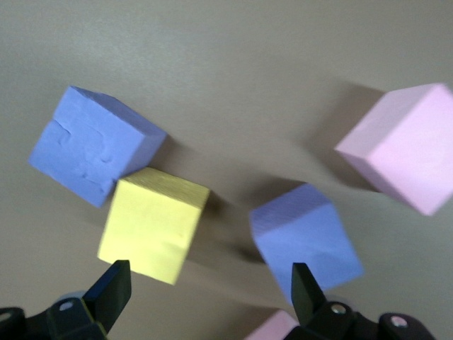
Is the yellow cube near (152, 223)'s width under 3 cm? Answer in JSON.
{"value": false}

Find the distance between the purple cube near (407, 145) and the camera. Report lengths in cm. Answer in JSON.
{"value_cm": 17.5}

